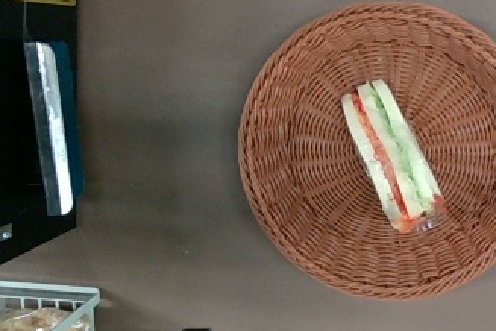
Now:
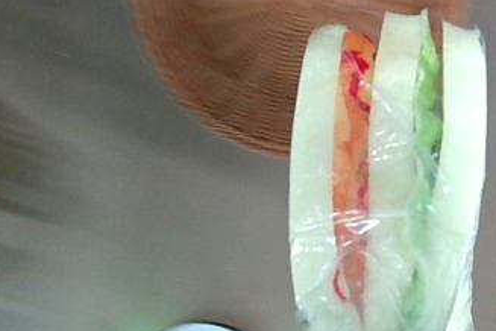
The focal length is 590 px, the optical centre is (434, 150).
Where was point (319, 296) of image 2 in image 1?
moved
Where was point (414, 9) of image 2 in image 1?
[493, 140]
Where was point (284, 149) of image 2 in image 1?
[408, 291]
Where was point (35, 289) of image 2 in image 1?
out of view
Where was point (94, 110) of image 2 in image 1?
[221, 294]
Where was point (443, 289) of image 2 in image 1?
moved
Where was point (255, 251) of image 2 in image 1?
out of view
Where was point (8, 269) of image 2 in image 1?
out of view
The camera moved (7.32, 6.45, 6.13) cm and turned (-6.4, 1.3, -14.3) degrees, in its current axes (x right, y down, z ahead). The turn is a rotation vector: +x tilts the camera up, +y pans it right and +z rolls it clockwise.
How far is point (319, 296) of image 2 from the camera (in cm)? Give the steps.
Match in image 1: it moved, so can't triangulate
Depth ≈ 11.9 cm
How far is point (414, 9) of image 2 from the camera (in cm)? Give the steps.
Match in image 1: (493, 140)
Lens distortion: small
With the camera's turn undone = (493, 140) rotated by (6.4, -1.3, 14.3) degrees = (489, 88)
Parallax in y = 88 − 9 = 79 px
Pixels from centre = 88 − 150 = -62 px
Depth = (focal length × move down − pixels from centre × move ahead) / parallax = (590 × 6.45 − (-62) × 6.13) / 79 = (3805.5 − (-380.06)) / 79 = 4185.56 / 79 = 53.0 cm
